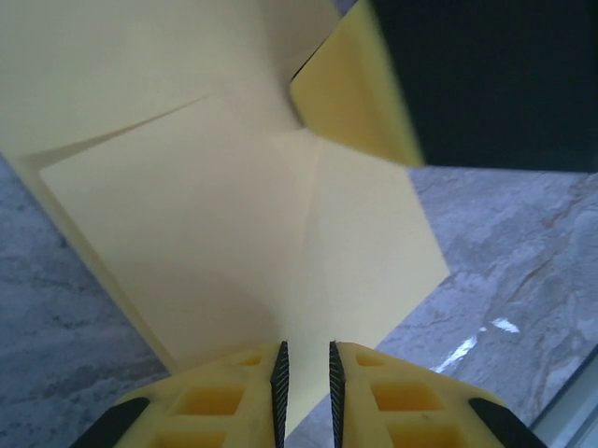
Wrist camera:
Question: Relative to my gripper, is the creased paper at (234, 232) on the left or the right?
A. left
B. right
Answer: A. left

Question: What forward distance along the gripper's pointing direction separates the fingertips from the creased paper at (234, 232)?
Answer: 19 mm

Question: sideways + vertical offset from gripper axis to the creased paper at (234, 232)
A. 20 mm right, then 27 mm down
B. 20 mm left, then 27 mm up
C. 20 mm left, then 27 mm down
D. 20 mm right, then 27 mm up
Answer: B. 20 mm left, then 27 mm up

